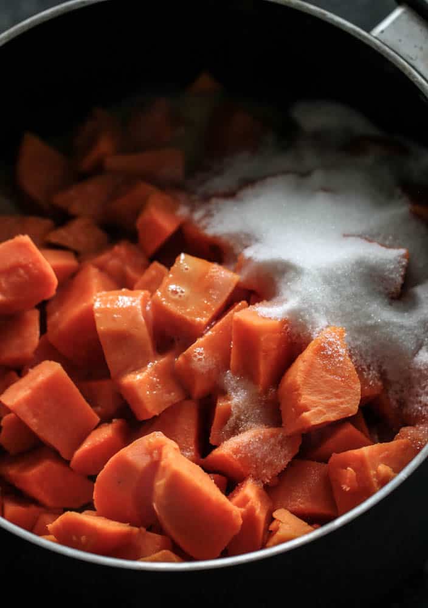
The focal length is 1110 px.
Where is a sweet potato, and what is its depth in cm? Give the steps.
Location: (193, 507)
Opposite edges: (162, 455), (220, 552)
Span in the image = sqrt((220 - 162)^2 + (552 - 455)^2) = 113 px
True span ≈ 4.6 cm
Distance from the camera = focal length * true span / span in the image = 1110 * 4.6 / 113 = 45.2 cm
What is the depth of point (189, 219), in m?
0.58
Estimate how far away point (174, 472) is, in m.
0.45
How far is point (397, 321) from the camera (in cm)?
52.2
